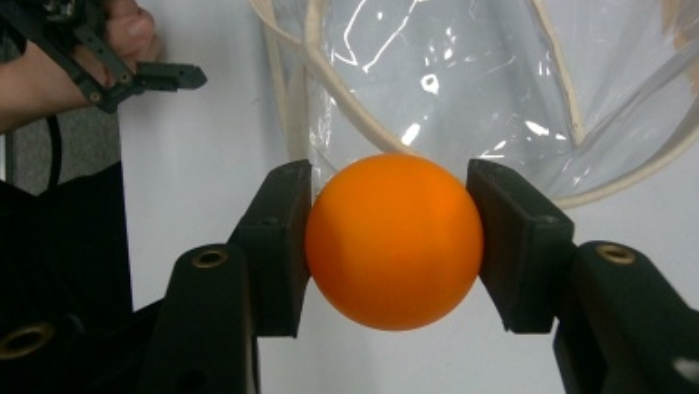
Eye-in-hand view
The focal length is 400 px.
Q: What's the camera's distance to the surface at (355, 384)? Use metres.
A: 0.306 metres
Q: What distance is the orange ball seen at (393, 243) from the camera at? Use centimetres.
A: 8.7 centimetres
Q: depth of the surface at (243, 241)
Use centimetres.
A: 7.8 centimetres
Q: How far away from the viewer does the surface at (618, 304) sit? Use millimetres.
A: 58 millimetres
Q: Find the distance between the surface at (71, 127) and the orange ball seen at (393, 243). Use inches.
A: 54.6 inches
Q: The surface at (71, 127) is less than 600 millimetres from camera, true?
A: Nope
